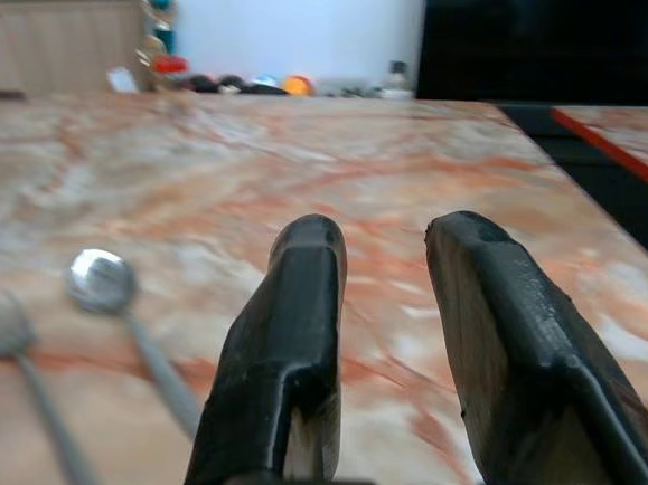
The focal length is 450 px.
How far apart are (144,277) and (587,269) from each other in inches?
13.27

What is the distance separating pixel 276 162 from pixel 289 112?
0.291 meters

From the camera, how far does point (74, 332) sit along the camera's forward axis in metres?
0.281

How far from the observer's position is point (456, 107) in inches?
34.19

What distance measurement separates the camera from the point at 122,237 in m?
0.388

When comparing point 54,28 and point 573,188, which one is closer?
point 573,188

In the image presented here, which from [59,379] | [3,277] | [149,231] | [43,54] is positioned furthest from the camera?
[43,54]

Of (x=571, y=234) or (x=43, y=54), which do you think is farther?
(x=43, y=54)

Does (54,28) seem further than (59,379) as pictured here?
Yes

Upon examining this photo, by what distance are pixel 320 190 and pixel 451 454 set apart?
1.053 feet

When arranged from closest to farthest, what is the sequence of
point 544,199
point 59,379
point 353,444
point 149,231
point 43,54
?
point 353,444
point 59,379
point 149,231
point 544,199
point 43,54

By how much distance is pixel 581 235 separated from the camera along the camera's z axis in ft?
1.324

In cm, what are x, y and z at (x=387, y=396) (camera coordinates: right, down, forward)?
(3.4, 8.1, 24.1)

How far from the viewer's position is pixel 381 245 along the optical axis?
15.04 inches

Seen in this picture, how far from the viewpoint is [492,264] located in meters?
0.071

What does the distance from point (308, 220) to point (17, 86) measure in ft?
3.712

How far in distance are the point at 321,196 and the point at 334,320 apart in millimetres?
407

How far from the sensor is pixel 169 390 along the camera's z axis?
0.792 feet

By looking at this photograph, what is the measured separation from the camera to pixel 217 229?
403 mm

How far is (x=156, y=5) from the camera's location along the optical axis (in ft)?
4.566

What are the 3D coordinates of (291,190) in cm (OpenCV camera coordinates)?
(-3.4, -5.6, 48.5)

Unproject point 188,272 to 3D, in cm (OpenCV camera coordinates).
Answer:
(-10.2, 2.2, 34.2)

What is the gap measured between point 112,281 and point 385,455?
0.211 m
